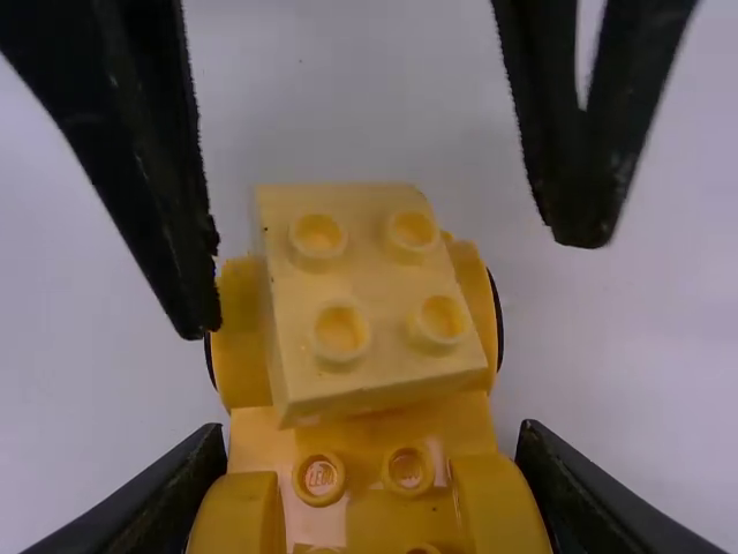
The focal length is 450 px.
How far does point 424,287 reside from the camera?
7.8cm

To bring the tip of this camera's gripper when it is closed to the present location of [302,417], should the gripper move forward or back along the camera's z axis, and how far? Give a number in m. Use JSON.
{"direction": "back", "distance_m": 0.023}

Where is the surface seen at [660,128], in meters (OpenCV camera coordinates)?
(0.098, -0.052, 0.152)

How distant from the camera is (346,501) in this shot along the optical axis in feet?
0.257

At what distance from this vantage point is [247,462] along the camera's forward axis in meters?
0.082

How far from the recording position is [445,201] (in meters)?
0.138

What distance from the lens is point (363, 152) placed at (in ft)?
0.489

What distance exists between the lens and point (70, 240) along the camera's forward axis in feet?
0.441

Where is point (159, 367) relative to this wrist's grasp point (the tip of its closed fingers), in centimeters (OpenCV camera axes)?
(-5.4, -1.3, 1.9)

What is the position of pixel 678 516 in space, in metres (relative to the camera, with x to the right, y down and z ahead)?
(0.065, 0.050, 0.095)

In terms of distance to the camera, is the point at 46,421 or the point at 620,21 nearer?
the point at 620,21

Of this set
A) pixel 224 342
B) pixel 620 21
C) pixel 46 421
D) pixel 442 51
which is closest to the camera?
pixel 620 21

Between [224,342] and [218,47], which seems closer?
[224,342]

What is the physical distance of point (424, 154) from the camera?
0.148 metres

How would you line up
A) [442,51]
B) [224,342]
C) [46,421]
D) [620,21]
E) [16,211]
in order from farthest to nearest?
[442,51] → [16,211] → [46,421] → [224,342] → [620,21]

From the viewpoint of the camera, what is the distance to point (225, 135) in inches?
6.11

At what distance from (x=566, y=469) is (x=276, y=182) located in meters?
0.113

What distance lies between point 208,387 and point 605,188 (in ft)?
0.315

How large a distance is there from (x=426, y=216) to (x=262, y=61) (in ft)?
0.422

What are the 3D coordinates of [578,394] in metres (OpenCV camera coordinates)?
(0.050, 0.027, 0.108)

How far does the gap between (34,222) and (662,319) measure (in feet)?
0.603

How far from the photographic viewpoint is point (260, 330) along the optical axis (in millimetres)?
85

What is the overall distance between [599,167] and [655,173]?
0.091 meters

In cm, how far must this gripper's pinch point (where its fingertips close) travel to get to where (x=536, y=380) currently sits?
4.4

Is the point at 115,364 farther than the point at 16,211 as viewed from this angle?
No

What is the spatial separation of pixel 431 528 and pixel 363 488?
0.043ft

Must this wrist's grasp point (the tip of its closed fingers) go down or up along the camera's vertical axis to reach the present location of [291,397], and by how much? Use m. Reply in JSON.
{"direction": "up", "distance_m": 0.018}
